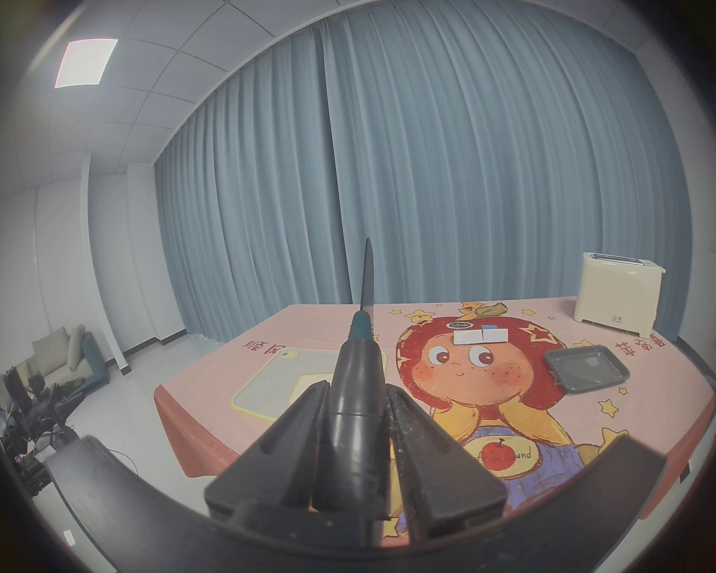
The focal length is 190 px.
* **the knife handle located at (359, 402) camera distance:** 65 millimetres
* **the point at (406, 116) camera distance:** 832 millimetres
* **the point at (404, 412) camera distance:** 61 millimetres
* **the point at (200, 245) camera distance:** 1717 millimetres
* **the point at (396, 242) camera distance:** 1099 millimetres
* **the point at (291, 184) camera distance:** 1174 millimetres
